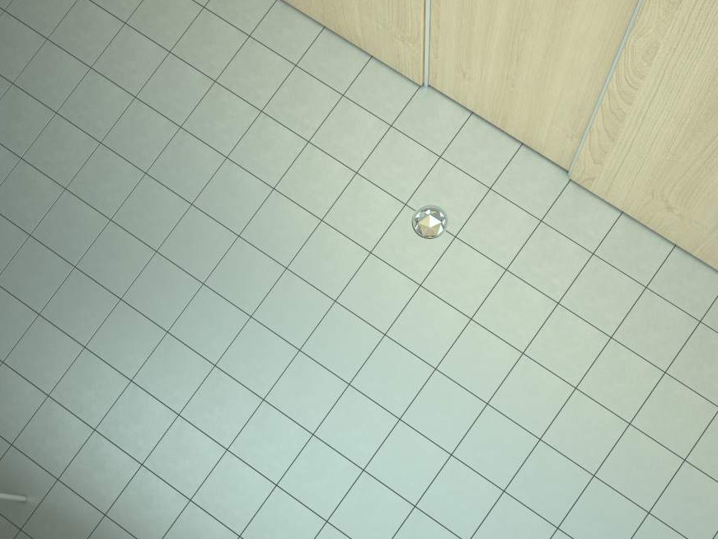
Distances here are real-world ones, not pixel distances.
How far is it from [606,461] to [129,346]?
2562 millimetres

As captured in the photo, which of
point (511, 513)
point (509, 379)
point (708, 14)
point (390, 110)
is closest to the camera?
point (708, 14)

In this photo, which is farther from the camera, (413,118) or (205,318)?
(413,118)

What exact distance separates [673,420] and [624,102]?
4.91 ft

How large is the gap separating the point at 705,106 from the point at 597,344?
1.17 metres

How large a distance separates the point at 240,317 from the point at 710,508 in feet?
8.52

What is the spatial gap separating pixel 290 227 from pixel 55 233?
1300mm

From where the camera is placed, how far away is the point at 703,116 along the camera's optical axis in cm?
302

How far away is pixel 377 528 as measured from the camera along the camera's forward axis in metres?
3.34

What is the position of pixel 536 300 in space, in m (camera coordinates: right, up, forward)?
(0.92, -0.16, 3.72)

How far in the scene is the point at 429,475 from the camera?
3419mm

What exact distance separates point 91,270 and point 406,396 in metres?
1.85

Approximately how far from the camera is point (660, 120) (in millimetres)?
3197

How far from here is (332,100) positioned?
13.9 ft

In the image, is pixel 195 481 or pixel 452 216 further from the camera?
pixel 452 216

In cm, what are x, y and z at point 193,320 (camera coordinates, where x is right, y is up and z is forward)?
(-89, -27, 383)

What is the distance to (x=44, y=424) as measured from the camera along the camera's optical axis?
12.1 ft

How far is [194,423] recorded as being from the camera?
11.9 ft

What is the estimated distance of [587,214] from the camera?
153 inches

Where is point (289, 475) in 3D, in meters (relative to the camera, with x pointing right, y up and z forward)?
(-0.36, -1.03, 3.48)

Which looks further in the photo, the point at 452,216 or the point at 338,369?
the point at 452,216

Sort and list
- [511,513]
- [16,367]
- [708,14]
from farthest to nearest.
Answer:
[16,367], [511,513], [708,14]

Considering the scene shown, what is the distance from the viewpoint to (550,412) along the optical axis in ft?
11.5
